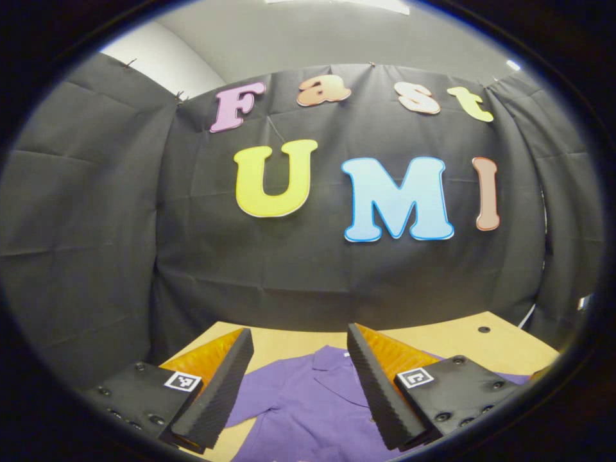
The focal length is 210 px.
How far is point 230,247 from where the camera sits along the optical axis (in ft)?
2.529

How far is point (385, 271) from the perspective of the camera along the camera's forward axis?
65.6 centimetres

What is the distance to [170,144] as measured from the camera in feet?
3.014

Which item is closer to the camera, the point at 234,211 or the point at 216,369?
the point at 216,369

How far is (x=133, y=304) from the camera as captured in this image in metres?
0.661

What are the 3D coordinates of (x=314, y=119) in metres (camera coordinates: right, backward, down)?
(0.036, -0.771, -0.553)

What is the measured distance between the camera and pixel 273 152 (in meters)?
0.790

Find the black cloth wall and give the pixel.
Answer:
[81,225]

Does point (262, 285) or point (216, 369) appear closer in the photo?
point (216, 369)

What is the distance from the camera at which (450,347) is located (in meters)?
0.428

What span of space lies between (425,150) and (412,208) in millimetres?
289

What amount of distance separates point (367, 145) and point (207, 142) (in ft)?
2.515

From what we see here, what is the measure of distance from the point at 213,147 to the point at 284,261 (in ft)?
2.340

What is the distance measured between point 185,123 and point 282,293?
48.05 inches

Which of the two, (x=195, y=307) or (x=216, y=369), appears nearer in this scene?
(x=216, y=369)

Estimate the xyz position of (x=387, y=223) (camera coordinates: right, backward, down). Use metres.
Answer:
(0.271, -0.658, -0.029)

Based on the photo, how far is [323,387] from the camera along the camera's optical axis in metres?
0.325

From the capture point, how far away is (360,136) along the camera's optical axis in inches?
28.12
